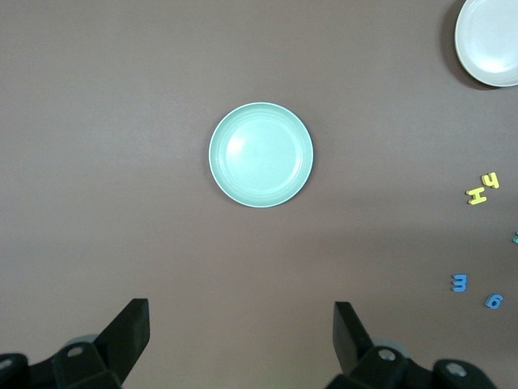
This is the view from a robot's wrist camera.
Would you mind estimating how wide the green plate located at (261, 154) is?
20.1cm

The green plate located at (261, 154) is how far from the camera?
62.0cm

